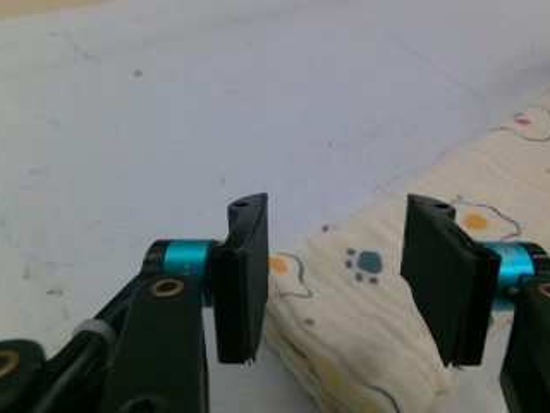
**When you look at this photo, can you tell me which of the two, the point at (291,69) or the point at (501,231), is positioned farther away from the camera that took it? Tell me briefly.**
The point at (291,69) is more distant.

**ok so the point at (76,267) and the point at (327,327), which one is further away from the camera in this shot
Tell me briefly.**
Probably the point at (76,267).

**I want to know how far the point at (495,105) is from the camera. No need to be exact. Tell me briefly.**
Close to 0.26 metres.

